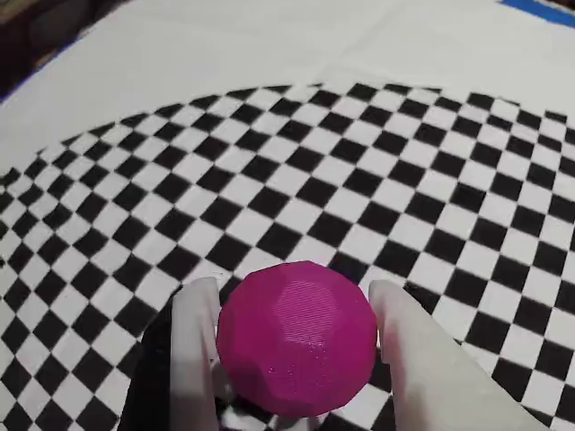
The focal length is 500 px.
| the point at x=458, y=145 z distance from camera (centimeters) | 31.2 |
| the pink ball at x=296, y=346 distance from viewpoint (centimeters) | 10.4 |
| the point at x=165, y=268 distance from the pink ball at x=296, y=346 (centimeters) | 17.6 |
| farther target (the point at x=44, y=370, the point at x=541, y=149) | point at x=541, y=149 |
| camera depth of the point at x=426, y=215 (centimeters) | 27.7 |
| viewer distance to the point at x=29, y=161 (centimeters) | 32.9 |
